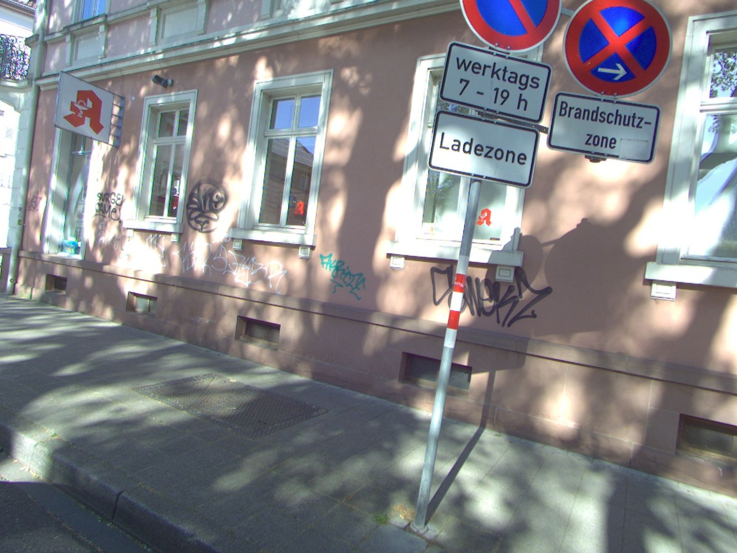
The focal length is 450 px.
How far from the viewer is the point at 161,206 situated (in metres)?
7.95

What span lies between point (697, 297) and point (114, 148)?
8539 mm

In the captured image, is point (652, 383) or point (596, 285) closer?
point (652, 383)

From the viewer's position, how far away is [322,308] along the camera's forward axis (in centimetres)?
536

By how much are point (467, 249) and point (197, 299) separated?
13.2ft

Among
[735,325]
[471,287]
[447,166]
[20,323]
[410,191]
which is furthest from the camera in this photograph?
[20,323]

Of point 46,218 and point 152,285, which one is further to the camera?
point 46,218

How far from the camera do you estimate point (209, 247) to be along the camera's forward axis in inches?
259

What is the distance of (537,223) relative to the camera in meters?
4.31

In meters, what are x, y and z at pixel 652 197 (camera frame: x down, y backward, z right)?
(-0.63, -3.79, 2.38)

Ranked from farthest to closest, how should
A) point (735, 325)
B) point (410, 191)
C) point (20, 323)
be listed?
point (20, 323) → point (410, 191) → point (735, 325)

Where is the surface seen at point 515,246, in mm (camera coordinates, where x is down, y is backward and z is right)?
(-278, -4401, 1434)

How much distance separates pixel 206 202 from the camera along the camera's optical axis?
6.61 m

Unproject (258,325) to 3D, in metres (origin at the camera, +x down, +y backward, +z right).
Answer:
(0.64, -6.18, -1.49)

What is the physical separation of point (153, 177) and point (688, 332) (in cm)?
766

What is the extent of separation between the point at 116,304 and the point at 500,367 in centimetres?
635

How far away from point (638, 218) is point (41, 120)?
1084 centimetres

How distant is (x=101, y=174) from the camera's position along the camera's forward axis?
26.8 ft

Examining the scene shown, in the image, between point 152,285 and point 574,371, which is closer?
point 574,371

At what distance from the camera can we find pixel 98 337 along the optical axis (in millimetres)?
6404

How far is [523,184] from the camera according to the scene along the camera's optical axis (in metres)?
2.44

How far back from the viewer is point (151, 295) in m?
7.12

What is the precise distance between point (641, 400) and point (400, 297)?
2412mm
